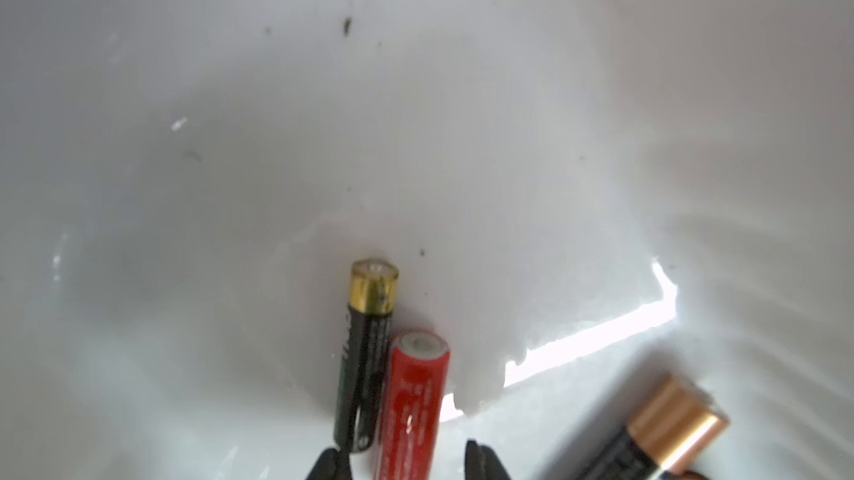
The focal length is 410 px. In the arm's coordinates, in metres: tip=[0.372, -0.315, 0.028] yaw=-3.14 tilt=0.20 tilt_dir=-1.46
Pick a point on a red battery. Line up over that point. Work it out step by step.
Red battery: at (409, 432)
Going straight down, the gripper lands at: (411, 462)
Gap right in the picture ~ -0.001 m
Gap up in the picture ~ 0.008 m
Picture right, in the arm's axes = (cos(yaw), sin(yaw)) = (cos(-3.14), sin(-3.14)) = (-1.000, -0.002)
Picture up, in the arm's axes = (-sin(yaw), cos(yaw)) = (0.002, -1.000)
Move = gap right * picture right + gap up * picture up = -0.001 * (-1.000, -0.002) + 0.008 * (0.002, -1.000) = (0.001, -0.008) m
New position = tip + move = (0.372, -0.315) + (0.001, -0.008) = (0.373, -0.323) m
Distance to move = sqrt(0.001**2 + (-0.008)**2) = 0.008 m
Lined up to begin with (within 0.02 m)? 0.008 < 0.02, so yes
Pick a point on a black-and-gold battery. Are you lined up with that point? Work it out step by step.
Black-and-gold battery: at (363, 354)
Going straight down, the gripper lands at: (411, 462)
Gap right in the picture ~ -0.011 m
Gap up in the picture ~ 0.023 m
Picture right, in the arm's axes = (cos(yaw), sin(yaw)) = (cos(-3.14), sin(-3.14)) = (-1.000, -0.002)
Picture up, in the arm's axes = (-sin(yaw), cos(yaw)) = (0.002, -1.000)
Move = gap right * picture right + gap up * picture up = -0.011 * (-1.000, -0.002) + 0.023 * (0.002, -1.000) = (0.011, -0.023) m
New position = tip + move = (0.372, -0.315) + (0.011, -0.023) = (0.383, -0.338) m
Distance to move = sqrt(0.011**2 + (-0.023)**2) = 0.025 m
Lined up (within 0.02 m)? 0.025 >= 0.02, so no
